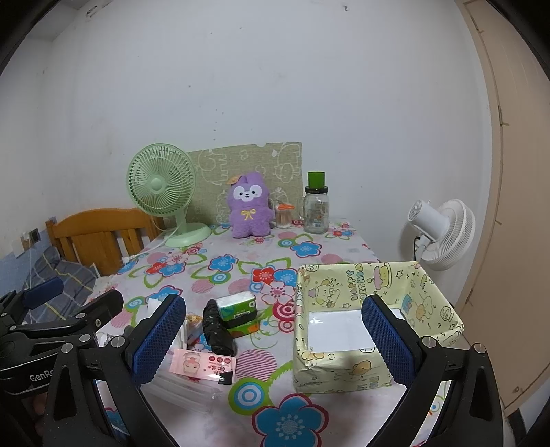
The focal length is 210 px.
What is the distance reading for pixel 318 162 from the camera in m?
0.707

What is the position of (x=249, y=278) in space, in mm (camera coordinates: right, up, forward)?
(-52, -93, 457)

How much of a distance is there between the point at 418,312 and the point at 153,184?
649 mm

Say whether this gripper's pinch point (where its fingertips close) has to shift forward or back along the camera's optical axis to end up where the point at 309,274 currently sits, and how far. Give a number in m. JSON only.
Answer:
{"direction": "forward", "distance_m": 0.169}

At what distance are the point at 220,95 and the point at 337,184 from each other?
534 mm

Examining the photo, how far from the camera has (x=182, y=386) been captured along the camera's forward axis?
213mm

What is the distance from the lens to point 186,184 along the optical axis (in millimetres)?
541

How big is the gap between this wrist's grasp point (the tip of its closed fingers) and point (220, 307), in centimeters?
17.2

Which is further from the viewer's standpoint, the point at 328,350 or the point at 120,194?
the point at 120,194

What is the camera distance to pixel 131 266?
517 mm

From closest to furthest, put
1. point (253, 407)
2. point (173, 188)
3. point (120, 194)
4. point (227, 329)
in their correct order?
point (253, 407) → point (227, 329) → point (173, 188) → point (120, 194)

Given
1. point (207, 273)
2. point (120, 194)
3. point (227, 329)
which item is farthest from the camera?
point (120, 194)

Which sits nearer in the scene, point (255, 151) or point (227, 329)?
point (227, 329)

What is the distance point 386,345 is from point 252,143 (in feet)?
2.366

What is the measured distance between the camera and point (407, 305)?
0.919 ft

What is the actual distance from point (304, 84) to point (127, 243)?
973 millimetres

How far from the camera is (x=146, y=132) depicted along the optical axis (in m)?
0.647

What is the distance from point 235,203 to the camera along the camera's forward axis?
0.660m

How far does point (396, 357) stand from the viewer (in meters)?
0.067

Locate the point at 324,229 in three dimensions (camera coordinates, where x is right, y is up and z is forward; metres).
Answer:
(0.160, 0.019, 0.649)

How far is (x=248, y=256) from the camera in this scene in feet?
1.791

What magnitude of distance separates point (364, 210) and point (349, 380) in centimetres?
70.5

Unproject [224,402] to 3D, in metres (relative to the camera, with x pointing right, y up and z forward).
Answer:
(-0.060, -0.206, 0.197)

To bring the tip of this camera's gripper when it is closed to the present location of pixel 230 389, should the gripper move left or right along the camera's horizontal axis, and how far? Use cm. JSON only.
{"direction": "left", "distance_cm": 5.6}

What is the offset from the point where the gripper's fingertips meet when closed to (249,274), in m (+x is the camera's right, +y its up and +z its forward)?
(-0.055, -0.051, 0.337)

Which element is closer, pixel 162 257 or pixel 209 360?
pixel 209 360

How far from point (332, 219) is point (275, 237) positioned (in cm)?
24.2
